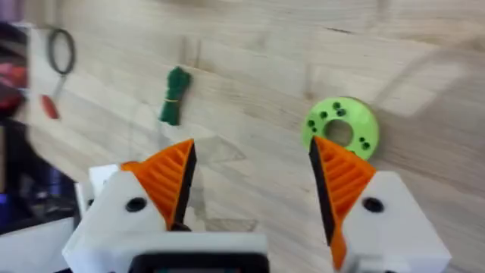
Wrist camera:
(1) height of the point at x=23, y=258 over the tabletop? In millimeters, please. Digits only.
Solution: 245
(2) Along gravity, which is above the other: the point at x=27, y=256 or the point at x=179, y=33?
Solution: point at x=27, y=256
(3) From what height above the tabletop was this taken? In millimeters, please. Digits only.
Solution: 361
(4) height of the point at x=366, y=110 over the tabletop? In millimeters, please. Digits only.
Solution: 20
